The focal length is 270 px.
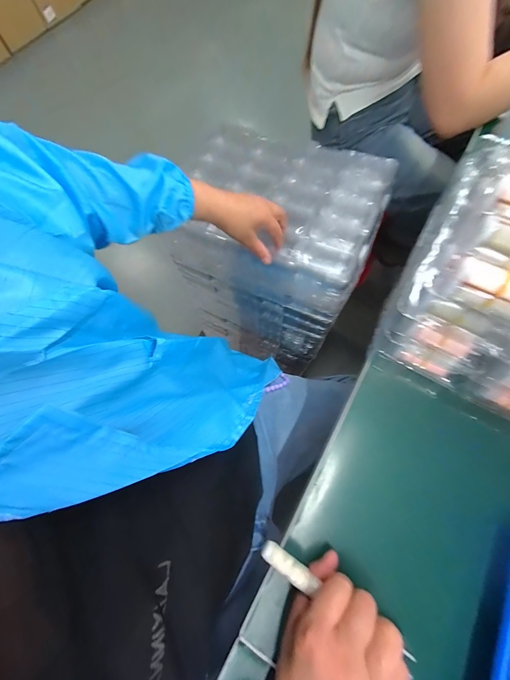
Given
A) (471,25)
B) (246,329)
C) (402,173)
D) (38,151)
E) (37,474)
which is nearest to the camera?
(37,474)

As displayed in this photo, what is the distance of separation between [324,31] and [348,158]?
0.262 meters

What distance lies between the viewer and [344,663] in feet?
0.661

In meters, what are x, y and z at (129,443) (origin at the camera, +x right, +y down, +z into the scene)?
(-0.075, 0.062, 0.163)

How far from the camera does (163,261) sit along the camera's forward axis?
3.719 feet

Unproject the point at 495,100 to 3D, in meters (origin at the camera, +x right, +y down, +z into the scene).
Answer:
(0.386, -0.384, 0.436)

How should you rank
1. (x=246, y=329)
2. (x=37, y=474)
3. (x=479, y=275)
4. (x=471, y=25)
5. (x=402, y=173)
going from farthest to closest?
1. (x=246, y=329)
2. (x=402, y=173)
3. (x=471, y=25)
4. (x=479, y=275)
5. (x=37, y=474)

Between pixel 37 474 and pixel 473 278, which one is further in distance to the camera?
pixel 473 278

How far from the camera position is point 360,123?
66.5cm

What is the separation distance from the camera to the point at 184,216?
38.3 centimetres

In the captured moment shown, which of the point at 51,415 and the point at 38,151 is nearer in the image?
the point at 51,415

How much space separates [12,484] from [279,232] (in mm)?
441

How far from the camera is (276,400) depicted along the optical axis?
49.1cm

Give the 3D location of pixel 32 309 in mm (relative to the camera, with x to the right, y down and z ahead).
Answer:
(-108, -15, 133)

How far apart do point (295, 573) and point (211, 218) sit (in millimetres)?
436

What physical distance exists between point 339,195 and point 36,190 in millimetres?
465

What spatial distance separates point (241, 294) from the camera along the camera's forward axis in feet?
2.134

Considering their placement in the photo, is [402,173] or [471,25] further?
[402,173]

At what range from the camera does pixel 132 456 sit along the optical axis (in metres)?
0.160

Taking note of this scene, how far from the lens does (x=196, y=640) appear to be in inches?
8.10

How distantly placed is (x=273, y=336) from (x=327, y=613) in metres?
0.619

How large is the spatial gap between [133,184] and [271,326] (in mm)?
476

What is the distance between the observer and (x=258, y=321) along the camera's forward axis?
2.432 ft
